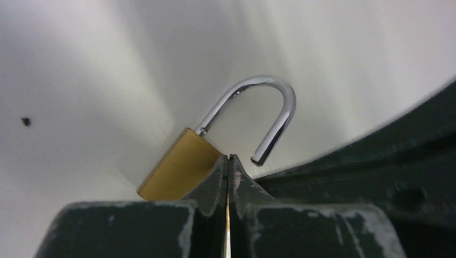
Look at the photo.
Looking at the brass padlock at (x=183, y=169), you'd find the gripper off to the right in this shot.
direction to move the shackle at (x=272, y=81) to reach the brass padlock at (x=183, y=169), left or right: left
